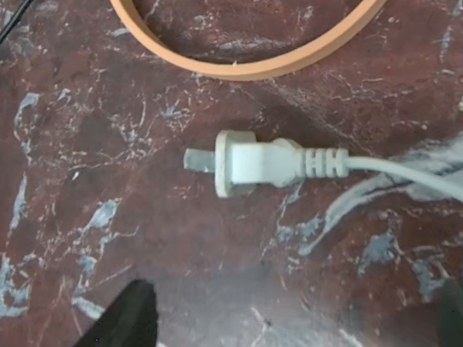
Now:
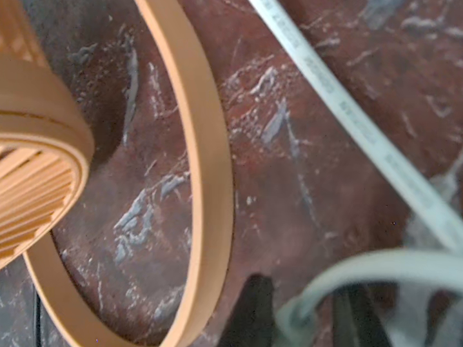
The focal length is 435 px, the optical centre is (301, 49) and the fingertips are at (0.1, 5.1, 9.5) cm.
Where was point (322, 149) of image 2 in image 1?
out of view
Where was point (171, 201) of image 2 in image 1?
out of view
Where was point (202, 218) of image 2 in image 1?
[368, 8]
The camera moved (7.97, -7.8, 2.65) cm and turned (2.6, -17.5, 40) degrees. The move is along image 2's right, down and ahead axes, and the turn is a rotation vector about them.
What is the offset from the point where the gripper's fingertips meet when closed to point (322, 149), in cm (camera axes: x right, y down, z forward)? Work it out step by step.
In image 1: out of view, so can't triangulate
Estimated depth ~ 10.4 cm
Right of the camera ~ 0.5 cm
Down from the camera ~ 2.2 cm
From the fingertips = (right, down, depth) - fingertips = (0.5, 2.2, 10.4) - (0.1, 5.1, 9.5) = (0.4, -2.9, 0.9) cm
Would the fingertips close on that exact spot? no
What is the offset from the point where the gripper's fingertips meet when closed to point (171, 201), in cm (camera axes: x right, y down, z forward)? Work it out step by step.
In image 1: out of view, so can't triangulate
Estimated depth ~ 14.2 cm
Right of the camera ~ -4.3 cm
Down from the camera ~ 4.6 cm
From the fingertips = (right, down, depth) - fingertips = (-4.3, 4.6, 14.2) - (0.1, 5.1, 9.5) = (-4.4, -0.5, 4.7) cm
Would the fingertips close on that exact spot? no
